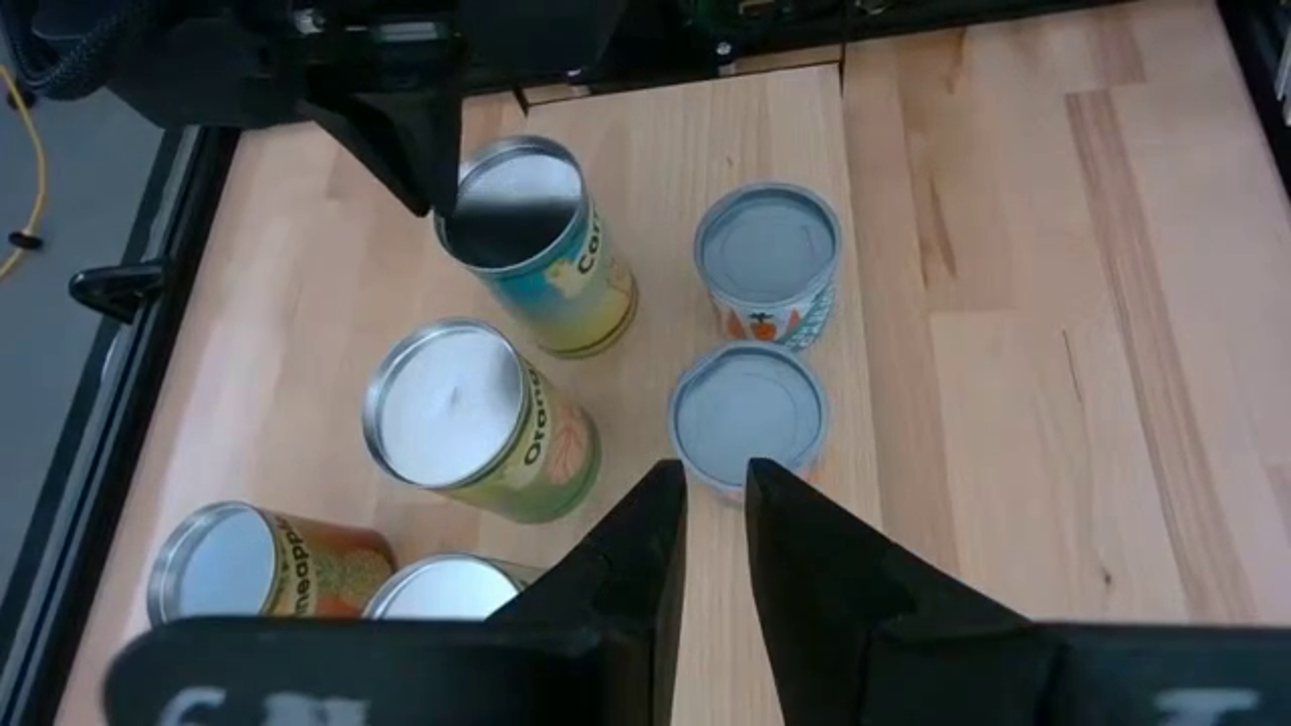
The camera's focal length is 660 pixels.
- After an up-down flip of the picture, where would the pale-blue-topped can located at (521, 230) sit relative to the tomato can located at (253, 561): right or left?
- Right.
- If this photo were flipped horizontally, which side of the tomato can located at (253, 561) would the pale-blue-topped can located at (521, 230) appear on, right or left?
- Left.
